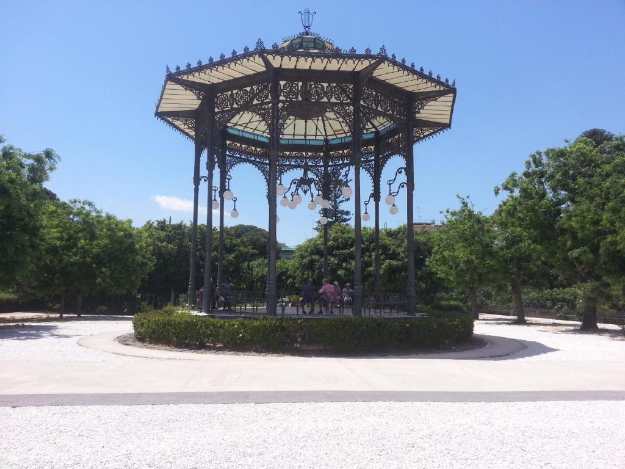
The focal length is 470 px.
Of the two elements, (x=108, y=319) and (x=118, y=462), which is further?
(x=108, y=319)

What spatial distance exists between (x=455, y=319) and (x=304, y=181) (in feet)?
22.6

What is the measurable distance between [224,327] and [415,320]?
4790mm

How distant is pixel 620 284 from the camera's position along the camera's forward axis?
62.1 feet

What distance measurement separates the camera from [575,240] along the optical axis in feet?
69.4

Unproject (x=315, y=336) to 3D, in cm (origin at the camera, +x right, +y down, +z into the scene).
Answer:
(8, 240, 1110)

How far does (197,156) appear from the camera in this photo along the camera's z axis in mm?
15562

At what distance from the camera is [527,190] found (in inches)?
924

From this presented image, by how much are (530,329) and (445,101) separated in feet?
46.3

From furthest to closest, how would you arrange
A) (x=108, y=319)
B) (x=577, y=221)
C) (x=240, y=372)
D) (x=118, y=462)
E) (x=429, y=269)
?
1. (x=429, y=269)
2. (x=108, y=319)
3. (x=577, y=221)
4. (x=240, y=372)
5. (x=118, y=462)

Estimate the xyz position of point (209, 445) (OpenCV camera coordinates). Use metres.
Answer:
(-1.05, 2.13, 4.75)

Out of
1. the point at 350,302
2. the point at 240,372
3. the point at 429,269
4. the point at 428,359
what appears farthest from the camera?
the point at 429,269

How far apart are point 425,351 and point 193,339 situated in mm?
5826

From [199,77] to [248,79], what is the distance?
132 cm

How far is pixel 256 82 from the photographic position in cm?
1307

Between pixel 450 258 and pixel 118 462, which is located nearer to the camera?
pixel 118 462

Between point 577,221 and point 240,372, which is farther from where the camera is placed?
point 577,221

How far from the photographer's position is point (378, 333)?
11391 millimetres

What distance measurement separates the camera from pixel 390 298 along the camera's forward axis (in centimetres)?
1370

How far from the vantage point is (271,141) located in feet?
40.9

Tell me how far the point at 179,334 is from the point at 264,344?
7.40 ft

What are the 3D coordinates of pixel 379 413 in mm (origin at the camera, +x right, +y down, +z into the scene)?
(870, 2303, 6062)

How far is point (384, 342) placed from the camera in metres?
11.5
